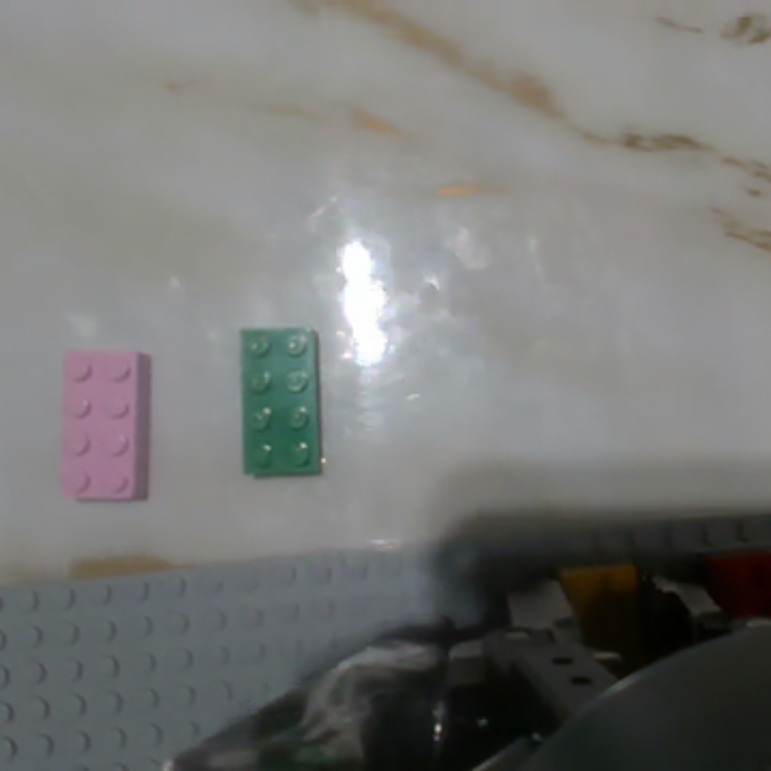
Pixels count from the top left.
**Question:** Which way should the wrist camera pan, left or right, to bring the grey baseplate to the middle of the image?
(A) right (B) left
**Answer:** B

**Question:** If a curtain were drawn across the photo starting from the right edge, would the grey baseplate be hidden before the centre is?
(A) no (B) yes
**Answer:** A

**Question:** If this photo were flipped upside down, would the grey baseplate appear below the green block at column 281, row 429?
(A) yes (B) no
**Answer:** B

